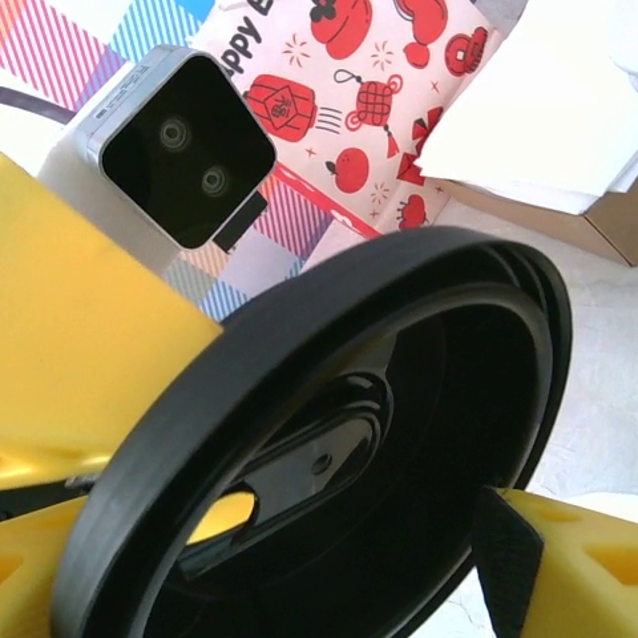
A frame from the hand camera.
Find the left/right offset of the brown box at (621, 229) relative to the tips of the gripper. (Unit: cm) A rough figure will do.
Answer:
About 19 centimeters to the right, I think.
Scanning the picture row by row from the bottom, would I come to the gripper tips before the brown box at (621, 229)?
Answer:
Yes.
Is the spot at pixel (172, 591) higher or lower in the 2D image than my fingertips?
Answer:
The spot at pixel (172, 591) is lower in the 2D image.
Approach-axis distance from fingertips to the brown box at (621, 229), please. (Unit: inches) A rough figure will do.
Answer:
Around 9 inches to go.
